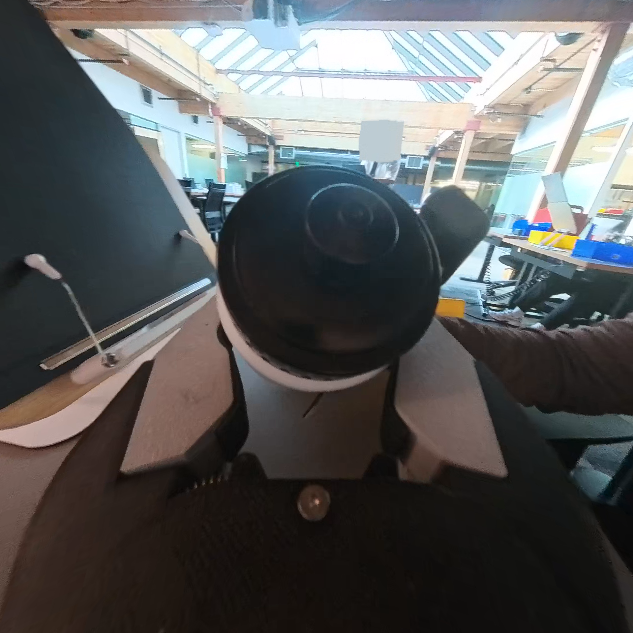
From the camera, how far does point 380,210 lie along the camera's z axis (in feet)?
0.236

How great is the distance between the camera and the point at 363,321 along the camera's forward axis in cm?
7.1

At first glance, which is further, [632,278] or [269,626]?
[632,278]

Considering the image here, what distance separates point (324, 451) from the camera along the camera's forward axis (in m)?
0.254

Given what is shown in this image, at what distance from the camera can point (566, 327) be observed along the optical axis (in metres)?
2.293

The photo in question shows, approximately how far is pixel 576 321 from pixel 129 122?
23.776 ft

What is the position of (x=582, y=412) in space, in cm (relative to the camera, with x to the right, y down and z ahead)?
(35.0, 12.7, 35.0)

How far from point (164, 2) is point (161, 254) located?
214.01 inches

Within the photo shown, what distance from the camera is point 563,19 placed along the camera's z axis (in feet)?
9.474

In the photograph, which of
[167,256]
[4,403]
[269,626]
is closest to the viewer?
[269,626]

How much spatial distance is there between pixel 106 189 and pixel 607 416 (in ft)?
2.508

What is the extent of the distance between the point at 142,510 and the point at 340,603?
0.131 ft

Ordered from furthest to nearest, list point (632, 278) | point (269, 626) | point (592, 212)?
point (592, 212) > point (632, 278) > point (269, 626)

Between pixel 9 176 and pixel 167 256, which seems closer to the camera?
pixel 9 176

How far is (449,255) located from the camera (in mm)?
186

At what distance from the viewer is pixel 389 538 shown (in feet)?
0.149

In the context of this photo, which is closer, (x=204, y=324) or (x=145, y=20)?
(x=204, y=324)

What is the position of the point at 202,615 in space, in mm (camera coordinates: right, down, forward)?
(-16, 43, 38)

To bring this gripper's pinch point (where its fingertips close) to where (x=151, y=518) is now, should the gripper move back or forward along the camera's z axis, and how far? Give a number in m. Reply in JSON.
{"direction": "back", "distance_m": 0.105}

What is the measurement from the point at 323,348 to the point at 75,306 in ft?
0.713

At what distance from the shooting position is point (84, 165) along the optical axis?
0.266 metres

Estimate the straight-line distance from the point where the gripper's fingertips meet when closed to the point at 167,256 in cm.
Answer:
25.6

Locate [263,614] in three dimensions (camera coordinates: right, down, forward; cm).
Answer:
(-0.8, 4.3, 3.8)

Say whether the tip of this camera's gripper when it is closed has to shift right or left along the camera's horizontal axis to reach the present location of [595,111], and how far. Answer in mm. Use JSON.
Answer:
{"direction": "right", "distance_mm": 4420}

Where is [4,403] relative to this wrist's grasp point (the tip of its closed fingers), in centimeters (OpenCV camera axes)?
(-18.6, 6.6, 0.6)

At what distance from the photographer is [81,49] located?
445.6cm

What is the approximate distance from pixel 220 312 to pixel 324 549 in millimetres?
71
